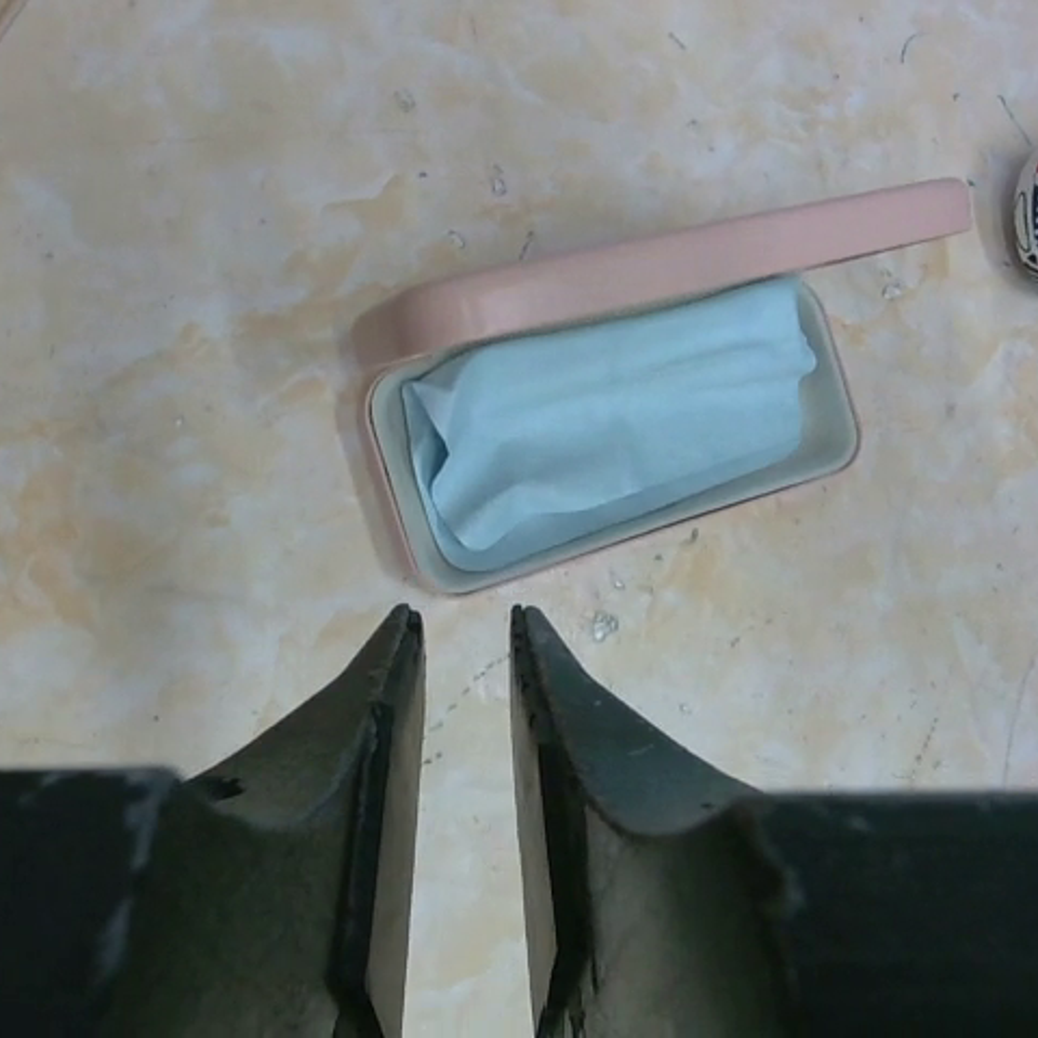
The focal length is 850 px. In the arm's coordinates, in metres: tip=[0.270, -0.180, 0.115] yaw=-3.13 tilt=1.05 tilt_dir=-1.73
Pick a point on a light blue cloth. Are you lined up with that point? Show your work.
Light blue cloth: pixel (550, 437)
Where the gripper would land, going straight down: (375, 639)
Gap right in the picture ≈ 0.053 m
Gap up in the picture ≈ 0.061 m
Picture right, in the arm's axes = (cos(yaw), sin(yaw)) = (cos(-3.13), sin(-3.13)) = (-1.000, -0.012)
Picture up, in the arm's axes = (-sin(yaw), cos(yaw)) = (0.012, -1.000)
Move = gap right · picture right + gap up · picture up = 0.053 · (-1.000, -0.012) + 0.061 · (0.012, -1.000) = (-0.052, -0.062) m
Target = tip + move = (0.270, -0.180) + (-0.052, -0.062) = (0.218, -0.242) m
Distance to move = √((-0.052)² + (-0.062)²) = 0.081 m
Lined up (within 0.02 m)? 0.081 ≥ 0.02, so no
